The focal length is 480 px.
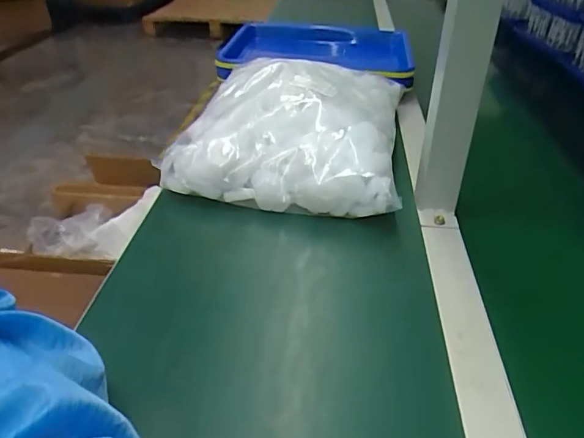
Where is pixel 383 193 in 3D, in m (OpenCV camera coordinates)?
(0.092, -0.026, 0.486)

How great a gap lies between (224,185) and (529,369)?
0.455m

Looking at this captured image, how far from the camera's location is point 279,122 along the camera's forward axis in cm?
54.8

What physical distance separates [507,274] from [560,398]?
0.610ft

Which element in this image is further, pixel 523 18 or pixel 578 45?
pixel 523 18

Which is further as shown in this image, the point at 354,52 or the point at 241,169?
the point at 354,52

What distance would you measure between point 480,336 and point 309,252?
6.86 inches

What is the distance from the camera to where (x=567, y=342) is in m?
0.594

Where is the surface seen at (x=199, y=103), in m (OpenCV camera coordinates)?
(-0.425, -0.534, 2.212)

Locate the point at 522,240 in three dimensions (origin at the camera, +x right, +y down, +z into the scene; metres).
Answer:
(0.267, 0.024, 0.556)

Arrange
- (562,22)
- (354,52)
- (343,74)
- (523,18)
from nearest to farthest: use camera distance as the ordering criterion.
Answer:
(343,74) → (354,52) → (562,22) → (523,18)

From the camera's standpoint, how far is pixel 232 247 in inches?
19.45

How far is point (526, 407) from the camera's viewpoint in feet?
2.021

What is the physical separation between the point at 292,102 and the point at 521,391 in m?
0.465

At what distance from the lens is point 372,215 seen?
50.2 cm

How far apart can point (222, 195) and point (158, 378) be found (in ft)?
0.666

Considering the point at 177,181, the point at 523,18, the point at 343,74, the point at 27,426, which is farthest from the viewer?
the point at 523,18

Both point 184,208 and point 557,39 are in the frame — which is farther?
point 557,39

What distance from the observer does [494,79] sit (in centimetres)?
119.8

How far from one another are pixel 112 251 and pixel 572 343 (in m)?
0.670

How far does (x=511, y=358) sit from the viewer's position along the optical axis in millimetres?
623

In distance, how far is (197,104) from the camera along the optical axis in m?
2.239

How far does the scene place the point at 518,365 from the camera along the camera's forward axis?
0.622 meters
